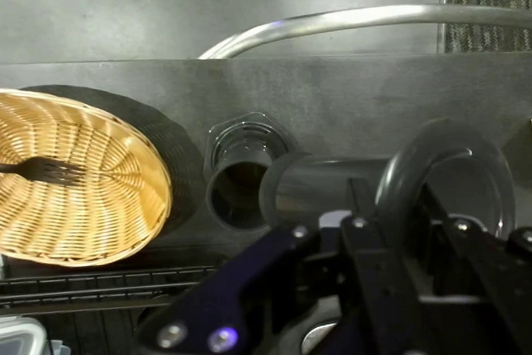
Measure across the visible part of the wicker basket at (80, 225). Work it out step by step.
Actual size: about 15.6 cm
Edge pixels: (63, 98), (63, 265)
Apparent size = 265 - 98 = 167 px
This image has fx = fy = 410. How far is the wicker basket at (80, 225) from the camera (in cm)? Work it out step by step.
Depth = focal length * actual size / apparent size = 410 * 15.6 / 167 = 38.3 cm
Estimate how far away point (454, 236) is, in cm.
12.3
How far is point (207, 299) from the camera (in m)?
0.09
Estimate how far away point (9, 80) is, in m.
0.40
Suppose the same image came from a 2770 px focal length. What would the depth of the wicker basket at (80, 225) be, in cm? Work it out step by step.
Depth = focal length * actual size / apparent size = 2770 * 15.6 / 167 = 258.8 cm
